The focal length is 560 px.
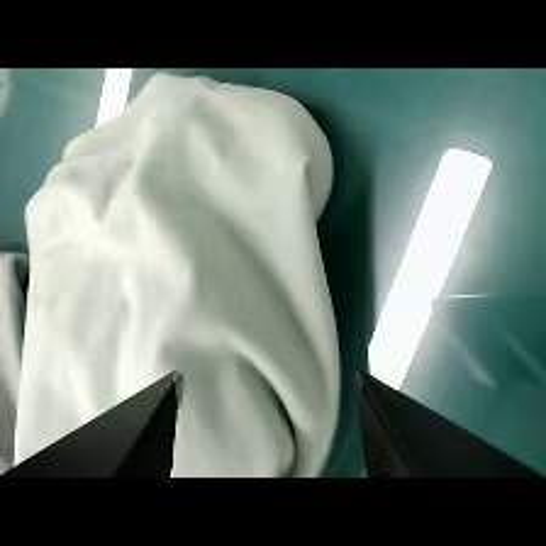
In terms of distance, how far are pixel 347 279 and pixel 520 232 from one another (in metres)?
0.064

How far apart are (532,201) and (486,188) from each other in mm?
15

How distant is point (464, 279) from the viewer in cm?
19.3

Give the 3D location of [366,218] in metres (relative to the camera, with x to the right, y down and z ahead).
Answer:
(0.050, -0.033, 0.213)

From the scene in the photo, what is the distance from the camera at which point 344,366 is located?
8.92 inches

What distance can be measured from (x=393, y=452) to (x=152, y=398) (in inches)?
2.48

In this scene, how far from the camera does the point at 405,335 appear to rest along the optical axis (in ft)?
0.684

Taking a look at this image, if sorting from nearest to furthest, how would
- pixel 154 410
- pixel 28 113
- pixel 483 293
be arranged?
pixel 154 410 < pixel 483 293 < pixel 28 113

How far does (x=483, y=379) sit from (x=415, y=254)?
0.049 meters

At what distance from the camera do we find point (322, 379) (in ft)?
0.666

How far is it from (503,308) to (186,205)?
0.392 feet

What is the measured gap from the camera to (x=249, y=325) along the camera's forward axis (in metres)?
0.204

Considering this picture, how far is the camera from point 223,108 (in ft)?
0.710

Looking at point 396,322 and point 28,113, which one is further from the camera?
point 28,113

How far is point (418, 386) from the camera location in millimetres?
207

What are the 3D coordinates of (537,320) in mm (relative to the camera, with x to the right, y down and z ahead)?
(97, 6, 181)

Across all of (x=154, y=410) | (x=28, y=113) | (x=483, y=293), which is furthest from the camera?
(x=28, y=113)

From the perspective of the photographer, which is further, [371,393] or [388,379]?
[388,379]

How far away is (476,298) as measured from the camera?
19.1 cm

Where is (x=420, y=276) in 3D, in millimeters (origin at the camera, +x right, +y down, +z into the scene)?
(67, -10, 203)

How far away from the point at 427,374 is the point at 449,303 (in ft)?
0.090

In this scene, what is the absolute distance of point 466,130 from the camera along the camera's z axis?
0.189 m

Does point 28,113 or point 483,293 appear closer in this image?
point 483,293
